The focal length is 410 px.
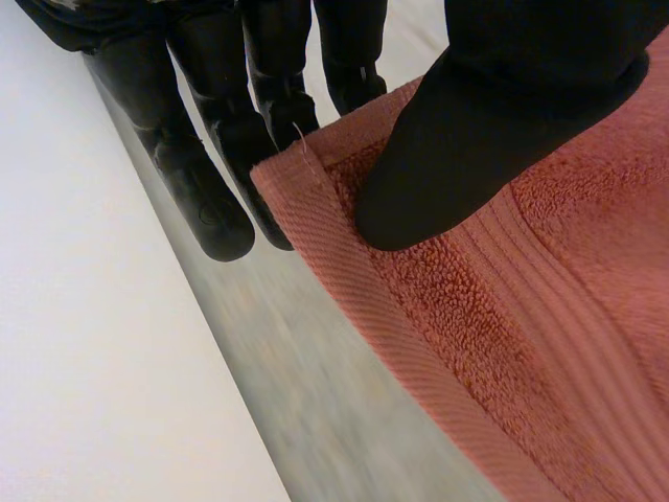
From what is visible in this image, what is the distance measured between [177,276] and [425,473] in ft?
1.564

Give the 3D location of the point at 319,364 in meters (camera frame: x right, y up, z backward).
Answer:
(-0.023, -0.156, -0.582)

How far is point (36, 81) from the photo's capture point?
75.3cm

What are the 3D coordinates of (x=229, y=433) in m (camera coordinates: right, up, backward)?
(-0.141, -0.238, -0.543)

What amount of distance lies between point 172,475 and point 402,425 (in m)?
0.279

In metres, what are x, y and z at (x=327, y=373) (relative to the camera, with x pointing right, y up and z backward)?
(-0.011, -0.167, -0.574)

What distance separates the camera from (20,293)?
0.505 meters

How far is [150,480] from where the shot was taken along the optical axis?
445 millimetres

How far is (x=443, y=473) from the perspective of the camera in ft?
1.609

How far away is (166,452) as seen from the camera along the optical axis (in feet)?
1.553

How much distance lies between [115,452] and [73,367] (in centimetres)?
11.5

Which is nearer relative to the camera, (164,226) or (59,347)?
(59,347)

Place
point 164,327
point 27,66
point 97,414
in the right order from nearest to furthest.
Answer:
point 97,414 < point 164,327 < point 27,66

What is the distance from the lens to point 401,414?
525 mm

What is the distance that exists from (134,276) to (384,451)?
0.439 m

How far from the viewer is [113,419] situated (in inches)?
18.47

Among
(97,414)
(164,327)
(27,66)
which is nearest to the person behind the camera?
(97,414)

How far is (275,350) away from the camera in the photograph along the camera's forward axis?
2.011 ft

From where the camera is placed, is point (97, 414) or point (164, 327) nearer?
point (97, 414)

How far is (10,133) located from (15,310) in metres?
0.331

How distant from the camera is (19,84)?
0.721m

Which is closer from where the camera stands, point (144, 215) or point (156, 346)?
point (156, 346)

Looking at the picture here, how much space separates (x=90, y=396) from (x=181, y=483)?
0.146m
